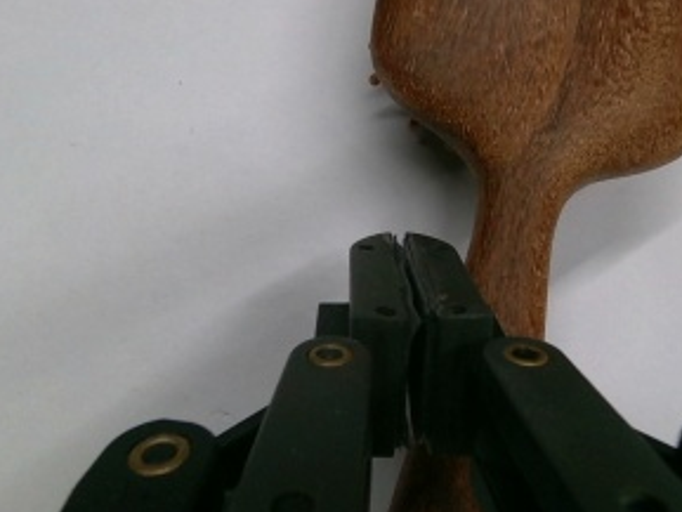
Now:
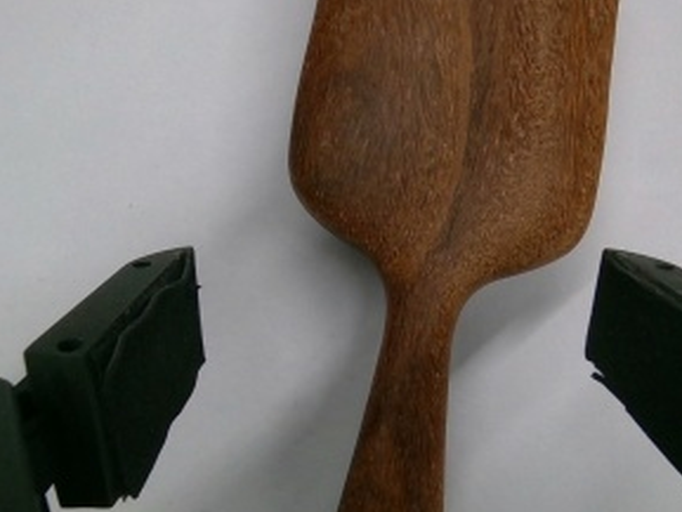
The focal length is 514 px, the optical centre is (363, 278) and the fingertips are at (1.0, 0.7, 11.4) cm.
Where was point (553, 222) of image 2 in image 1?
[670, 115]
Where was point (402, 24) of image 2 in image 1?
out of view
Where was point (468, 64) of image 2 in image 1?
out of view
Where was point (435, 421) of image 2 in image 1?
[535, 324]
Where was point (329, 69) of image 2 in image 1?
out of view
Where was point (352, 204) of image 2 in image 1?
[448, 78]
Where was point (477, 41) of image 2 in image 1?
out of view
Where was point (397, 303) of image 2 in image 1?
[495, 189]
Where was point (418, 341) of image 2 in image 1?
[519, 232]
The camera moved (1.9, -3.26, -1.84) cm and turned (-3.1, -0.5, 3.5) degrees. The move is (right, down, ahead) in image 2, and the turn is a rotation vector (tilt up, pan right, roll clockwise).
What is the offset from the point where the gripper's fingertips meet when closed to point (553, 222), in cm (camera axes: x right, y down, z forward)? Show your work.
Match in image 1: (670, 115)
Lens distortion: small
Without the rotation = (670, 115) rotated by (3.1, 0.5, -3.5) degrees = (671, 64)
Disparity in y = 64 - 222 = -158 px
Pixels from centre = 64 - 278 = -214 px
Depth = (focal length * move down - pixels from centre * move ahead) / disparity = (514 * (-3.26) - (-214) * (-1.84)) / (-158) = (-1675.64 - 393.76) / (-158) = -2069.4 / (-158) = 13.1 cm
Right of the camera = (x - centre x) * depth / focal length = (553 - 363) * 13.1 / 514 = 4.8 cm
Down from the camera = (y - centre y) * depth / focal length = (222 - 278) * 13.1 / 514 = -1.4 cm
From the fingertips = (right, down, depth) - fingertips = (4.8, -1.4, 13.1) - (1.0, 0.7, 11.4) = (3.8, -2.1, 1.7) cm
Would the fingertips close on that exact spot? no
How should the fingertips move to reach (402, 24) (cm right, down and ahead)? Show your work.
Match in image 1: out of view, so can't triangulate
Depth ~ 13.1 cm
Right of the camera = (x - centre x) * depth / focal length = (402 - 363) * 13.1 / 514 = 1.0 cm
Down from the camera = (y - centre y) * depth / focal length = (24 - 278) * 13.1 / 514 = -6.5 cm
From the fingertips = (right, down, depth) - fingertips = (1.0, -6.5, 13.1) - (1.0, 0.7, 11.4) = (0.0, -7.2, 1.7) cm
Would the fingertips close on that exact spot? no
